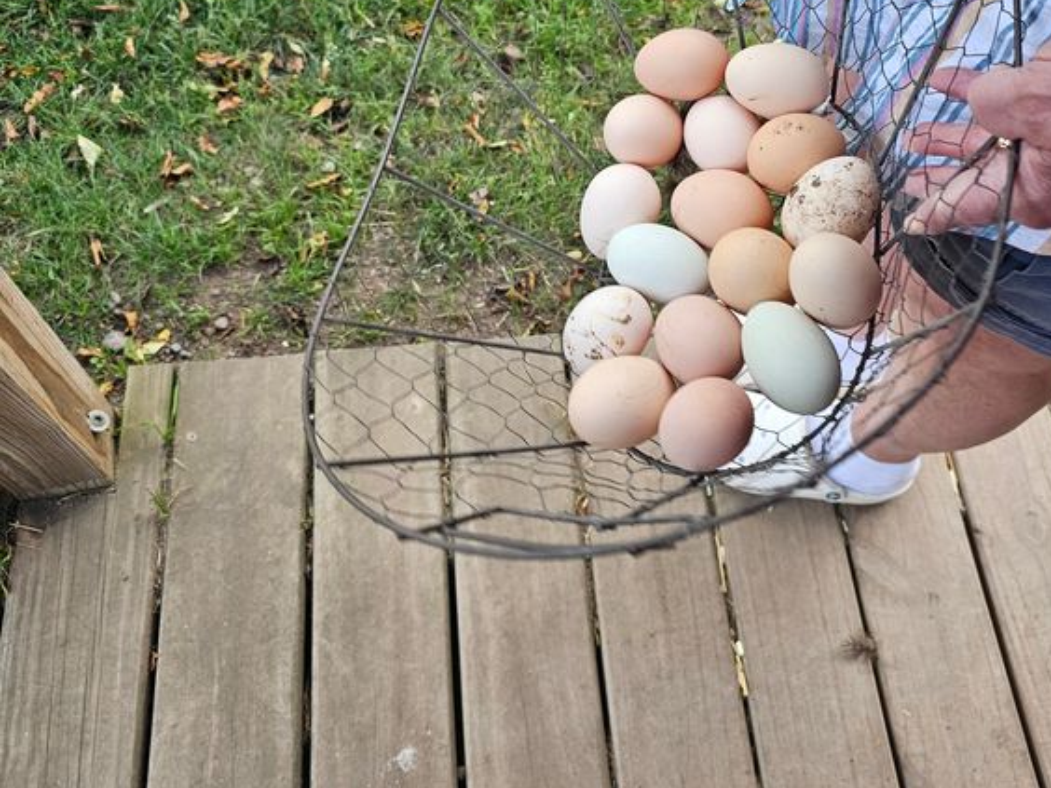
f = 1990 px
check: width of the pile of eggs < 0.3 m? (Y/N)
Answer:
Y.
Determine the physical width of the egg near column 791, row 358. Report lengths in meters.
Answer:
I'd estimate 0.04 m.
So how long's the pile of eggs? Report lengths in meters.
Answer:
0.20 m.
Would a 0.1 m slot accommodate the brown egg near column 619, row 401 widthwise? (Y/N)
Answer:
Y.
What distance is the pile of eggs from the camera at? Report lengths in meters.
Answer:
Depth: 0.94 m.
